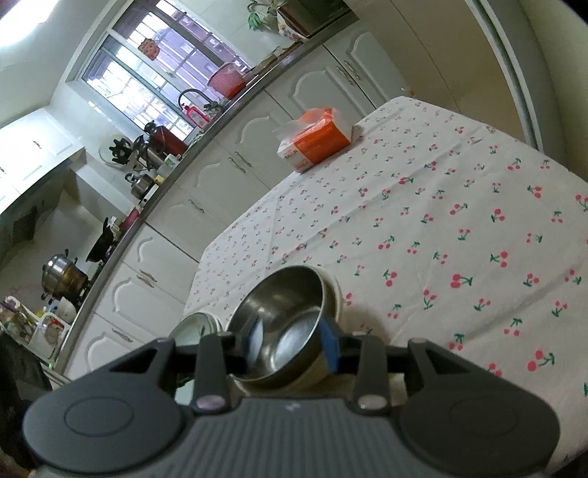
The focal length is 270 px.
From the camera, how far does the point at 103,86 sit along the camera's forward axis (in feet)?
4.641

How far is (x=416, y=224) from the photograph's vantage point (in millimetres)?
208

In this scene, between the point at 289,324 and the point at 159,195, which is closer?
the point at 289,324

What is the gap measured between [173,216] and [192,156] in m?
0.402

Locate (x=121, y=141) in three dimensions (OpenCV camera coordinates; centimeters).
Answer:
(-123.2, -83.9, 154.3)

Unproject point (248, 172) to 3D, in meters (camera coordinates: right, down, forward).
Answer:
(-0.235, -0.451, 1.366)

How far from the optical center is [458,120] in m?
0.240

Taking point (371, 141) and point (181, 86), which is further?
point (181, 86)

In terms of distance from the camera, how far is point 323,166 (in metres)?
0.416

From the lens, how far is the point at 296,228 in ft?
1.151

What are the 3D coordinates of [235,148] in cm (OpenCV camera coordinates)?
(-29.7, -55.6, 127.9)

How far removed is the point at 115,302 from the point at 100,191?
0.963m

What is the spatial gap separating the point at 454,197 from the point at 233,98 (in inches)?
64.10

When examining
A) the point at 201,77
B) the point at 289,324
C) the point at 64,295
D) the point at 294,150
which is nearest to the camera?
the point at 289,324

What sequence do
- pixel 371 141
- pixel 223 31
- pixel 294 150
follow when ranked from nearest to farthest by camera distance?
pixel 371 141
pixel 294 150
pixel 223 31

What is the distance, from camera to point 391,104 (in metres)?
0.398

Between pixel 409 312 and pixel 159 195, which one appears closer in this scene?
pixel 409 312

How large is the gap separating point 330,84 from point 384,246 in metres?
1.185

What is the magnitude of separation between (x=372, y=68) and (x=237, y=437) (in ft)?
4.591

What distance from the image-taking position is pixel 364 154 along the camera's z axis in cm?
34.9

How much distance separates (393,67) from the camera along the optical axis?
1.006 m

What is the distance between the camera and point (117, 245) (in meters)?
1.350

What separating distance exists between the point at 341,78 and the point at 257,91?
399mm
